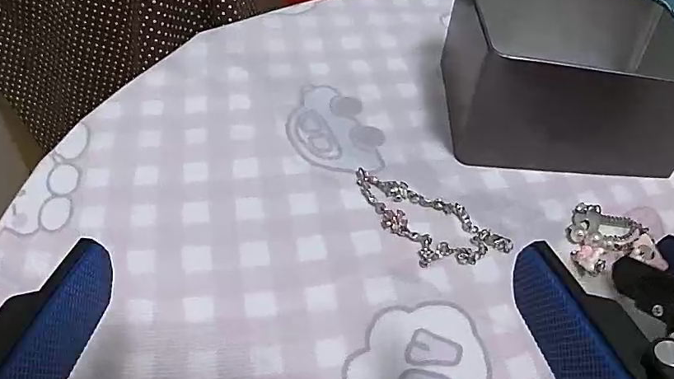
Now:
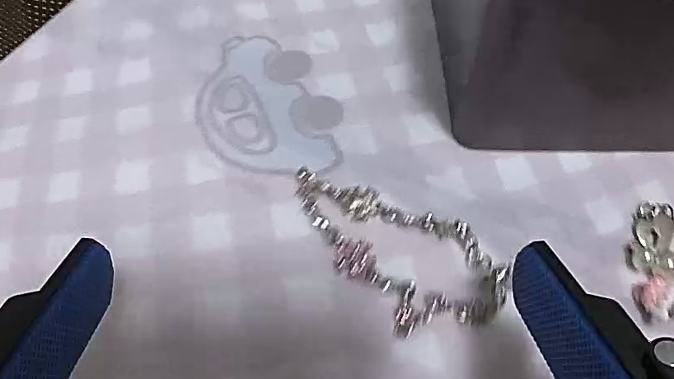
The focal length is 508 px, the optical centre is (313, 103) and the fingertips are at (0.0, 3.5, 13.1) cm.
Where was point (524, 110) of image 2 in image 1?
[502, 143]
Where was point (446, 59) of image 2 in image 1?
[451, 109]
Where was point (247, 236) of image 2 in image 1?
[327, 206]
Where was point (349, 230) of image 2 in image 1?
[390, 205]
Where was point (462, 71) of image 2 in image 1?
[462, 116]
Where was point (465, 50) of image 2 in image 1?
[463, 103]
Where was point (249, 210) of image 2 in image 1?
[326, 191]
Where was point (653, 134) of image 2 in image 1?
[591, 163]
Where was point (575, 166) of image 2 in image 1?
[534, 179]
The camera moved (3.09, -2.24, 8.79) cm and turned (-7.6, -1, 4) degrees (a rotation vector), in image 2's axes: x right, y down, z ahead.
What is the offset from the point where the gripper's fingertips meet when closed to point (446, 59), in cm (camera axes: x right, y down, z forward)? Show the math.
Same point in image 1: (451, 109)
Lens distortion: small
Without the rotation = (451, 109) rotated by (7.6, 1, -4) degrees = (460, 31)
Parallax in y = 31 − 59 = -28 px
Pixels from centre = 31 − 103 = -72 px
Depth = (focal length × move down − pixels from centre × move ahead) / parallax = (508 × (-2.24) − (-72) × 8.79) / (-28) = (-1137.92 − (-632.88)) / (-28) = -505.04 / (-28) = 18.0 cm
Right of the camera ≈ 4.9 cm
Down from the camera ≈ -1.6 cm
Offset = (right, down, depth) − fingertips = (4.9, -1.6, 18.0) − (0.0, 3.5, 13.1) = (4.9, -5.1, 4.9) cm
Would closing now pinch that exact spot? no
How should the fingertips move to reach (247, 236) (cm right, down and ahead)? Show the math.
Same point in image 1: (327, 206)
Lens distortion: small
Without the rotation = (327, 206) rotated by (7.6, 1, -4) degrees = (340, 136)
Parallax in y = 136 − 236 = -100 px
Pixels from centre = 136 − 103 = 33 px
Depth = (focal length × move down − pixels from centre × move ahead) / parallax = (508 × (-2.24) − 33 × 8.79) / (-100) = (-1137.92 − 290.07) / (-100) = -1427.99 / (-100) = 14.3 cm
Right of the camera ≈ -1.9 cm
Down from the camera ≈ 3.9 cm
Offset = (right, down, depth) − fingertips = (-1.9, 3.9, 14.3) − (0.0, 3.5, 13.1) = (-1.9, 0.4, 1.2) cm
Would closing now pinch that exact spot? maybe
